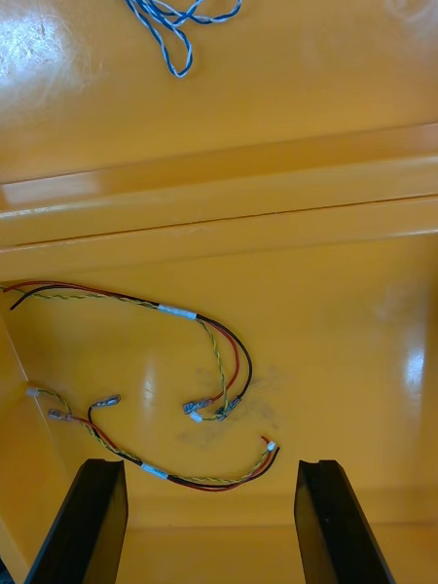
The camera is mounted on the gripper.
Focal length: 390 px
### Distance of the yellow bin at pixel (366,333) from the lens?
24.1 cm

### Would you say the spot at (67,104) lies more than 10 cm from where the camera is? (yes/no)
yes

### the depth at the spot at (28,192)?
18.2 cm

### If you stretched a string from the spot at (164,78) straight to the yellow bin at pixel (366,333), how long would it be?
18.5 cm

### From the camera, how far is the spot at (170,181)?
15.6 cm

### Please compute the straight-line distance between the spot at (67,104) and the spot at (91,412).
20.4 cm

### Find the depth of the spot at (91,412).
28.0 cm

